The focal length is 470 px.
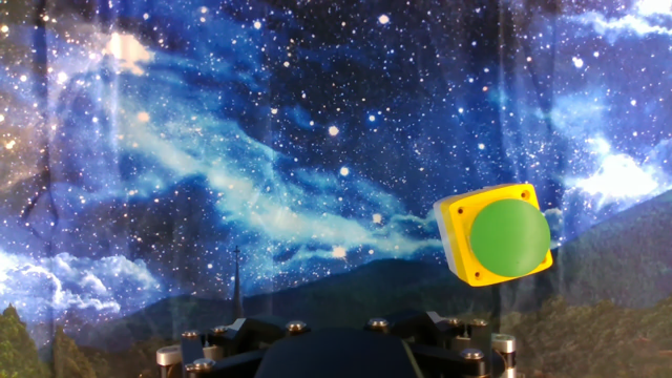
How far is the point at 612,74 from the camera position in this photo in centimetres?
43.0

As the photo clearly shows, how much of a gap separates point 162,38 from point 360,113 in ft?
0.617

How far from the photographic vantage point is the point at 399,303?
0.432 meters

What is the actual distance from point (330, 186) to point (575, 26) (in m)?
0.264

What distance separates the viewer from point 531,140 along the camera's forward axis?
42.9cm

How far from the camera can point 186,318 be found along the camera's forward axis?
1.411ft

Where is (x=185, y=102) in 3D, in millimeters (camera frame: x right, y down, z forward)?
(-138, -83, 424)

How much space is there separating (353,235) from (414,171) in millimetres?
80

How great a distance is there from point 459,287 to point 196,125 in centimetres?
27.9

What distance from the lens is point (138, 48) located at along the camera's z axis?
422 mm

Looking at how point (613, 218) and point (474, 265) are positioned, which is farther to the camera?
point (613, 218)

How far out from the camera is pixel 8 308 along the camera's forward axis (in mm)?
427

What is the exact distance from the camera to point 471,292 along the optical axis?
0.433m

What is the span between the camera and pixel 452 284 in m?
0.433

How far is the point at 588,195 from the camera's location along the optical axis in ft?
1.416

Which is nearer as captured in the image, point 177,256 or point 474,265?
point 474,265

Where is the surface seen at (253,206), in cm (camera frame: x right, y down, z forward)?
(-7.8, 1.0, 42.7)

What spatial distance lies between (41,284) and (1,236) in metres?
0.055

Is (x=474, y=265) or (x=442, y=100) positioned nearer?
(x=474, y=265)

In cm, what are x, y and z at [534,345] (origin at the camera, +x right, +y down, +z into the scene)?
(17.9, 13.8, 43.7)

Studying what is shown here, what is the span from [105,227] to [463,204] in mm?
313
